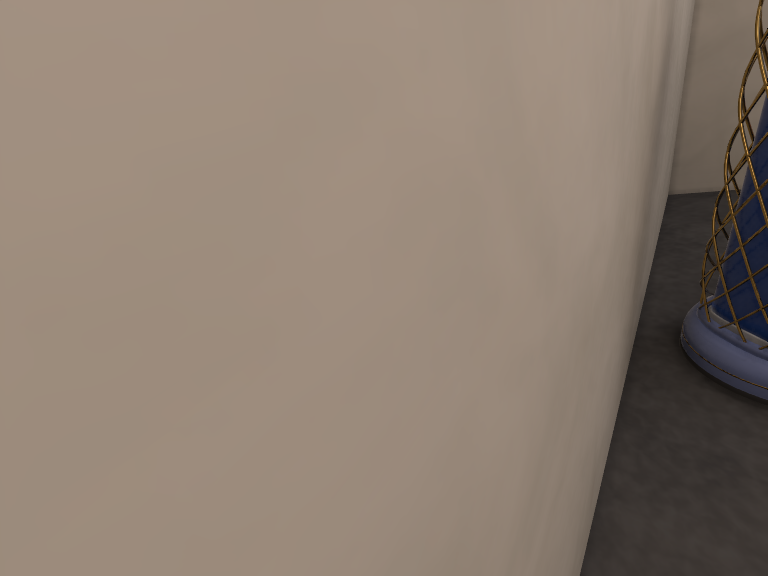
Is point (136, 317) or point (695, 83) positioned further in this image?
point (695, 83)

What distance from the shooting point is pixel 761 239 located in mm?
978

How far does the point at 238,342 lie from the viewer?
85 mm

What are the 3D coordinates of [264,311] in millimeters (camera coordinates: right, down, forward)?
(-36, 7, 90)

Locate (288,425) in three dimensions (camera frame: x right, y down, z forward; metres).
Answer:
(-0.033, 0.047, 0.100)

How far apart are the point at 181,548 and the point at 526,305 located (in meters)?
0.262

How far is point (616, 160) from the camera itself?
1.665ft

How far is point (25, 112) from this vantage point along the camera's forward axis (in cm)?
5.3

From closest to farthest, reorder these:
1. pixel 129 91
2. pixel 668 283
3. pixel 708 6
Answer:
pixel 129 91, pixel 668 283, pixel 708 6

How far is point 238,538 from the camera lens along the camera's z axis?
0.302ft

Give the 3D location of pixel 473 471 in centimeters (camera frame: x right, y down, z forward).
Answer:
(6.6, 13.6, 21.8)

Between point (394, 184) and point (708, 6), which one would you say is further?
point (708, 6)

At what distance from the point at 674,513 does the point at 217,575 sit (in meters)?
1.418

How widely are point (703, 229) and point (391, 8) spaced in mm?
3023

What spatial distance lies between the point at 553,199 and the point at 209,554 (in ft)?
1.086

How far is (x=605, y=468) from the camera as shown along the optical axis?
107.8 centimetres

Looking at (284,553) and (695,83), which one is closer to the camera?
(284,553)

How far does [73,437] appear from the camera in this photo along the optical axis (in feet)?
0.206

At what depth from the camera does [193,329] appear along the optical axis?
7.7 cm

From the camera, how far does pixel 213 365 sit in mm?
81

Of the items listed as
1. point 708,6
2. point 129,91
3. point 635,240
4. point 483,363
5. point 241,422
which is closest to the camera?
point 129,91

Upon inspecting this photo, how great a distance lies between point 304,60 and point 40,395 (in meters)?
0.106

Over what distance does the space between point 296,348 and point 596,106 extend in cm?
46.0
